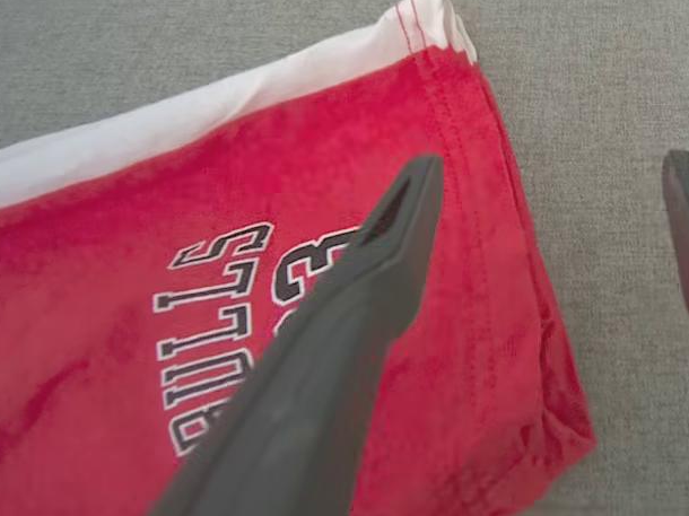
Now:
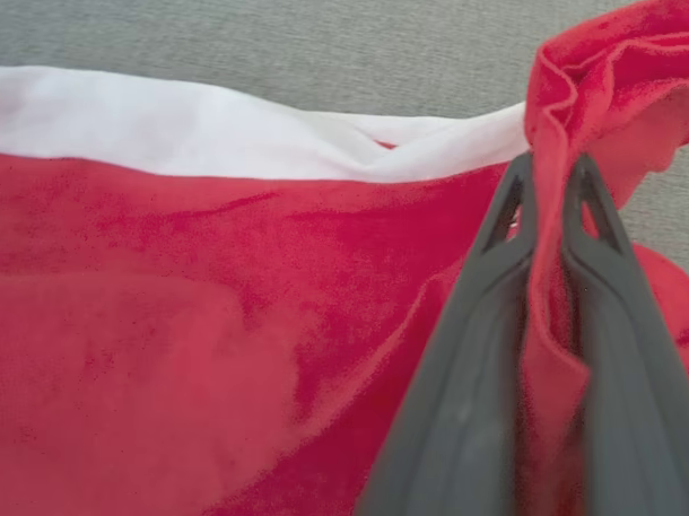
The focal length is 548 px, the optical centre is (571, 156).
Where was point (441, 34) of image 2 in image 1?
[533, 64]
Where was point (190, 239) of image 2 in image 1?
hidden
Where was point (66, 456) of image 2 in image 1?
out of view
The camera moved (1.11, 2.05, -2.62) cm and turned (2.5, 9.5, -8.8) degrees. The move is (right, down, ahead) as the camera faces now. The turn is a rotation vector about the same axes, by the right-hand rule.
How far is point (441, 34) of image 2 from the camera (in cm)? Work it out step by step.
In image 1: (533, 64)
Lens distortion: small
Corrected for the turn = (533, 64) rotated by (-2.5, -9.5, 8.8) degrees = (454, 75)
Shift in y = 75 - 34 = 41 px
Pixels from centre = 75 - 156 = -81 px
Depth = (focal length * move down - pixels from centre * move ahead) / shift = (548 * 2.05 - (-81) * (-2.62)) / 41 = (1123.4 - 212.22) / 41 = 911.18 / 41 = 22.2 cm
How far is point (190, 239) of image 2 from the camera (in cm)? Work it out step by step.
In image 1: hidden, so can't triangulate
Estimated depth: about 16.1 cm
